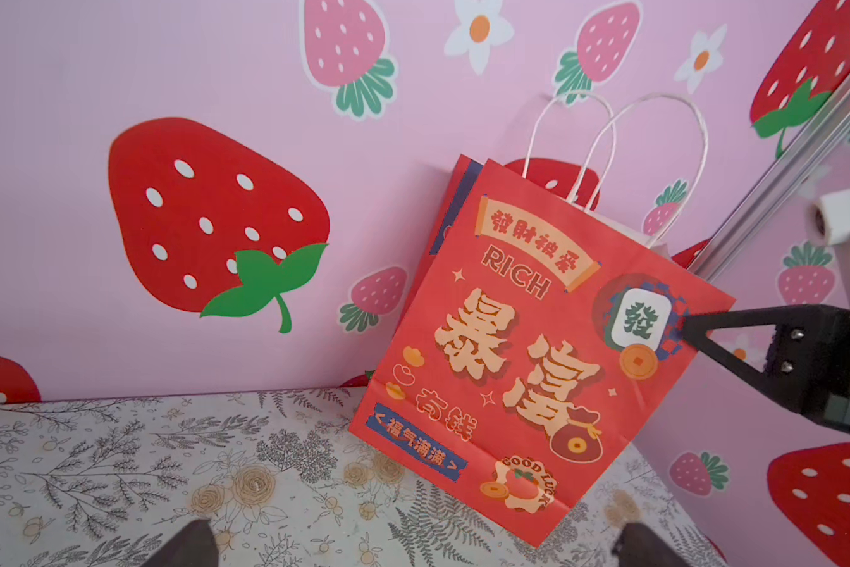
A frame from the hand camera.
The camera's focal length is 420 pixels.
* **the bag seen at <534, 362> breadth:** 0.213 m
